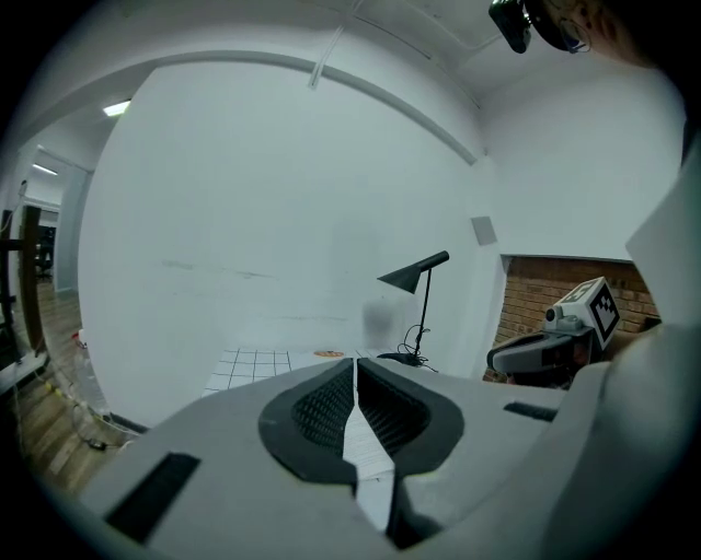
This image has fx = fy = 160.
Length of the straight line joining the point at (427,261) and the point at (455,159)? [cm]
About 100.4 centimeters apart.
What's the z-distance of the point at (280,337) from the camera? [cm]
About 61.1 centimeters from the camera.
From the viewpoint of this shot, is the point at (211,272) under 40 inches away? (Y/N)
Y
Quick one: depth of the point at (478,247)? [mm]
1097 millimeters from the camera.
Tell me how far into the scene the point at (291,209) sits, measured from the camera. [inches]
I'd estimate 23.2 inches.
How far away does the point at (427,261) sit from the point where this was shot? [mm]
Roughly 606 millimeters.
